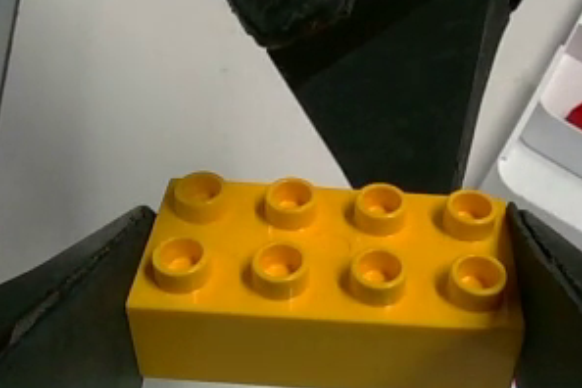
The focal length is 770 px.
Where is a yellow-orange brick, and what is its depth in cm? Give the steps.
Position in the image: (326, 285)
Endpoints: (135, 272), (518, 298)
Span in the image = √((518 − 135)² + (298 − 272)²) = 384 px
Actual span ≈ 6.3 cm
Distance = focal length × actual span ÷ span in the image = 770 × 6.3 ÷ 384 = 12.6 cm
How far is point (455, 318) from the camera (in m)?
0.12
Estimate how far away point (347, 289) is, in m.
0.12
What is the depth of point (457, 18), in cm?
18.3
